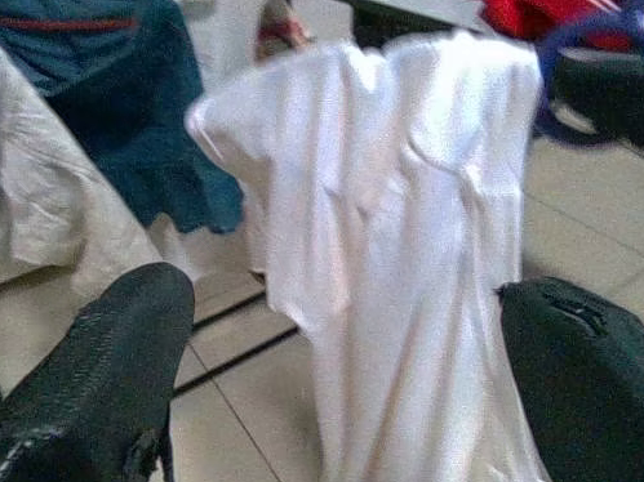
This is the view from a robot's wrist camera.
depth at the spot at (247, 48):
28.0 in
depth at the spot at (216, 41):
28.1 in
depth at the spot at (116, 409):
2.5 in
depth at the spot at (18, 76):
21.4 in
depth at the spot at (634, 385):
2.6 in
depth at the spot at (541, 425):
3.4 in
